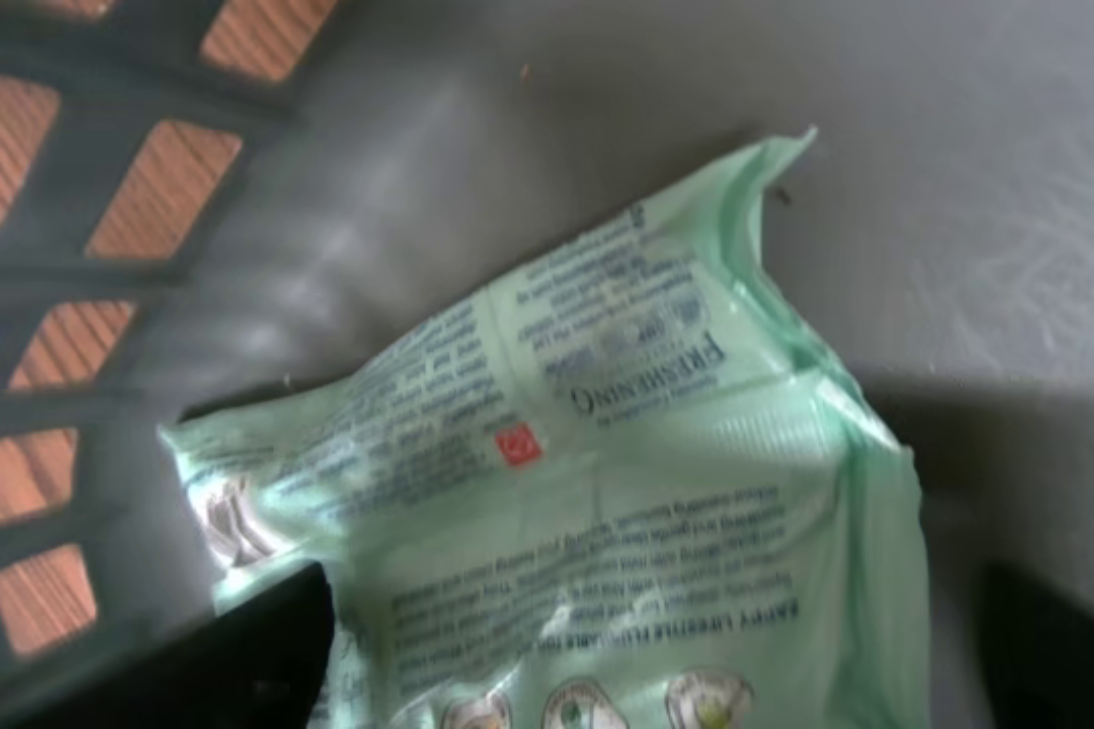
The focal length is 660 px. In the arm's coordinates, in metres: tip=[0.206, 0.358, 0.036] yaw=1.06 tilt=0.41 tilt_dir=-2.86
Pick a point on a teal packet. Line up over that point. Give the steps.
Teal packet: pixel (594, 493)
Where the gripper would land: (642, 599)
Gap right in the picture ~ -0.006 m
Gap up in the picture ~ 0.017 m
Picture right, in the arm's axes = (cos(yaw), sin(yaw)) = (cos(1.06), sin(1.06)) = (0.489, 0.872)
Picture up, in the arm's axes = (-sin(yaw), cos(yaw)) = (-0.872, 0.489)
Move = gap right * picture right + gap up * picture up = -0.006 * (0.489, 0.872) + 0.017 * (-0.872, 0.489) = (-0.018, 0.003) m
New position = tip + move = (0.206, 0.358) + (-0.018, 0.003) = (0.188, 0.361) m
Distance to move = sqrt((-0.018)**2 + 0.003**2) = 0.018 m
Lined up already (within 0.02 m)? 0.018 < 0.02, so yes
